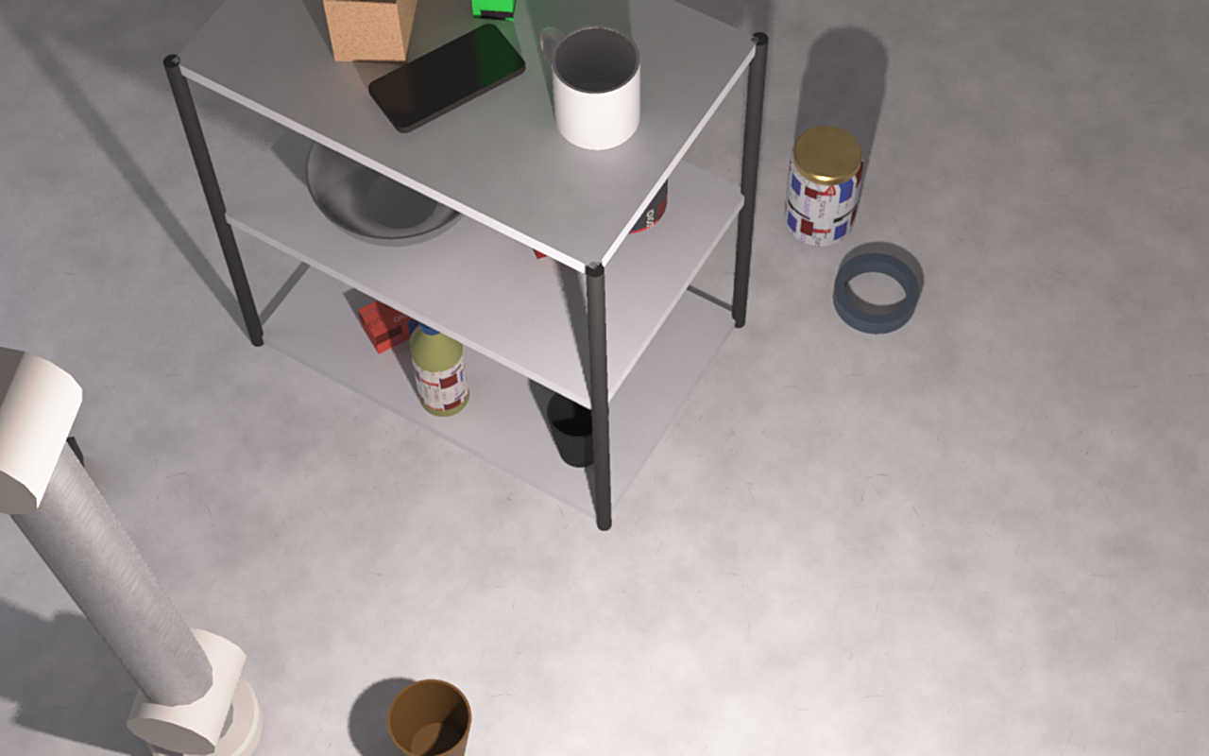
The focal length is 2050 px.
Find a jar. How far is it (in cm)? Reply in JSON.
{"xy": [823, 185], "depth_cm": 237.9}
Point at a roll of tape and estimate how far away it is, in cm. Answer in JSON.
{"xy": [878, 266], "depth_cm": 245.3}
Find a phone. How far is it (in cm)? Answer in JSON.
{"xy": [446, 77], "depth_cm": 195.6}
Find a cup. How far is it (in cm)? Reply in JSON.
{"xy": [571, 430], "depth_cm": 233.4}
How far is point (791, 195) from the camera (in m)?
2.431
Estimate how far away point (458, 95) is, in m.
1.945
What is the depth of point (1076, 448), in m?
2.338
